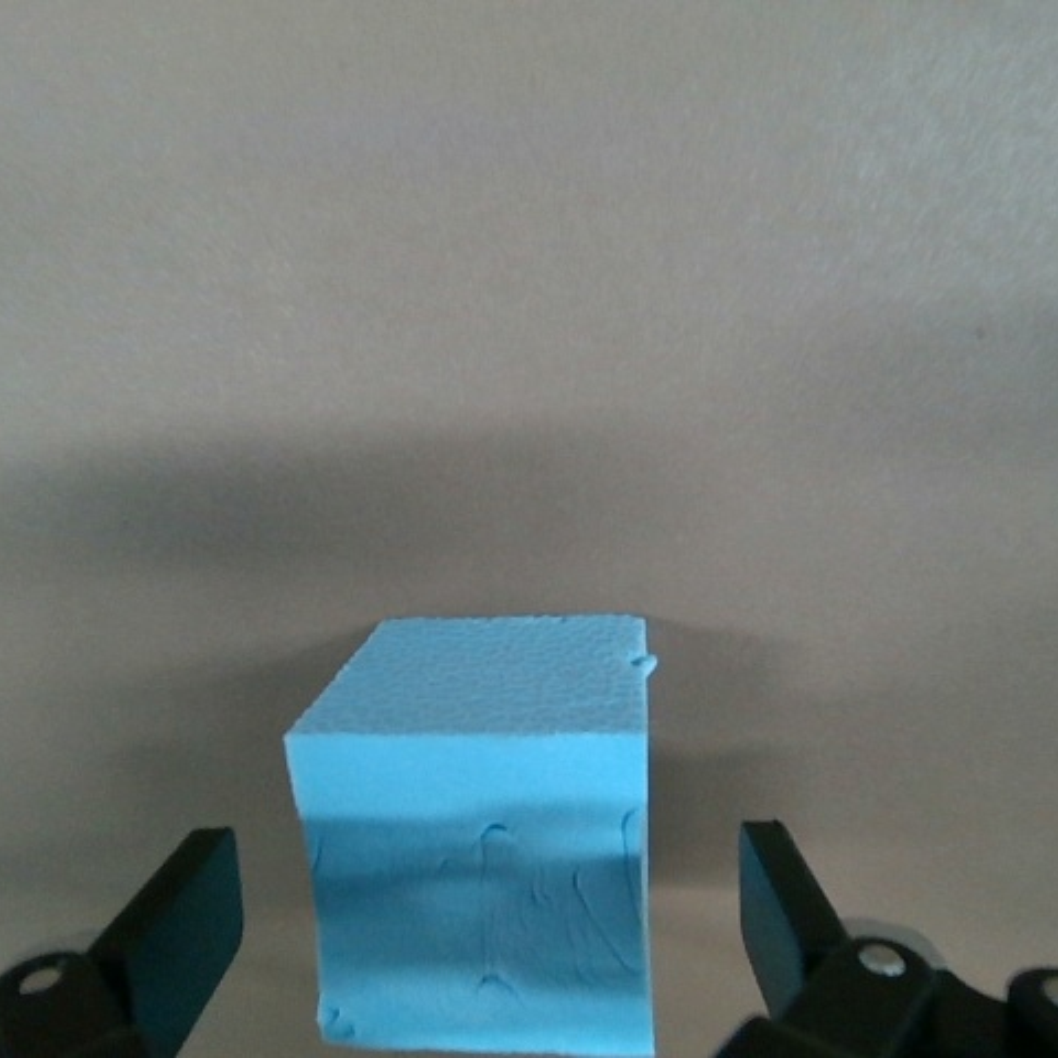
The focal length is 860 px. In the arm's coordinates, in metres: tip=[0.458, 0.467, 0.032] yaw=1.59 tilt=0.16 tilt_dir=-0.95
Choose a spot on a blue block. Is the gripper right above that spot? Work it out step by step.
Blue block: at (474, 871)
Where the gripper would land: (491, 843)
Offset right in the image ≈ 0.004 m
Offset up in the image ≈ 0.014 m, ignoring height (the point only appears below the landing spot because of the viewpoint)
Image right, in the arm's axes = (cos(yaw), sin(yaw)) = (cos(1.59), sin(1.59)) = (-0.019, 1.000)
Image up, in the arm's axes = (-sin(yaw), cos(yaw)) = (-1.000, -0.019)
Move = offset right * image right + offset up * image up = 0.004 * (-0.019, 1.000) + 0.014 * (-1.000, -0.019) = (-0.014, 0.004) m
Goal = tip + move = (0.458, 0.467) + (-0.014, 0.004) = (0.444, 0.471) m
Length of the move = sqrt((-0.014)^2 + 0.004^2) = 0.015 m
Lined up (within 0.02 m)? 0.015 < 0.02, so yes
